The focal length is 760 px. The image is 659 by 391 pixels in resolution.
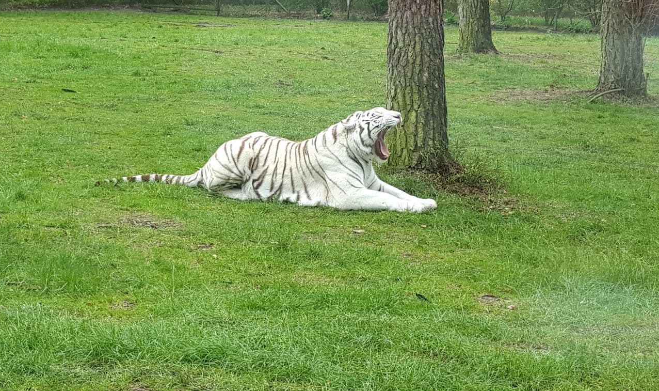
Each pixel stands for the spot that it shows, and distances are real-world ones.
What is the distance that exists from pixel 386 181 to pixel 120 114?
18.3 feet

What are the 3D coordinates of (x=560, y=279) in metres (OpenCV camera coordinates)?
(1.67, 0.61, 5.50)

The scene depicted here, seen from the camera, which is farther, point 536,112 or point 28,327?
point 536,112

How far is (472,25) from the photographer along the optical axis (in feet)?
67.6

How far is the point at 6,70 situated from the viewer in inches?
594

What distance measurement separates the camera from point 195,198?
773 centimetres

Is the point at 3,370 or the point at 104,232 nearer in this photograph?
the point at 3,370

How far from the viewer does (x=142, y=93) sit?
1411 centimetres

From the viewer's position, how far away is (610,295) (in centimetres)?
524

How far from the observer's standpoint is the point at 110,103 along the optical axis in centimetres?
1303

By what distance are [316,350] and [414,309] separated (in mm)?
967

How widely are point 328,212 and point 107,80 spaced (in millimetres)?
9101

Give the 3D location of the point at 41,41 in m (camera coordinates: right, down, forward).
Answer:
(-6.96, -3.73, 18.48)

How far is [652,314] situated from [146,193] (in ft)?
16.0

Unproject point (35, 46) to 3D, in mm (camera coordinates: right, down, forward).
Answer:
(-6825, -3461, 17729)

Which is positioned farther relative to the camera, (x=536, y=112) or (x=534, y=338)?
(x=536, y=112)

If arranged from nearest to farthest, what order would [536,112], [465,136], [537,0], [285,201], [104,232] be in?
[104,232], [285,201], [465,136], [536,112], [537,0]

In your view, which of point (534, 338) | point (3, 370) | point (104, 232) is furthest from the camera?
point (104, 232)

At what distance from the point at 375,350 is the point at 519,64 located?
654 inches

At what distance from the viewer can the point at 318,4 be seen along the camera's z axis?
34160 mm

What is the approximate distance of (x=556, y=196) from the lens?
27.1 ft

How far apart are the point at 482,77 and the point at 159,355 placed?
14.7 meters

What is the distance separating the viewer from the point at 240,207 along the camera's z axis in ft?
24.6
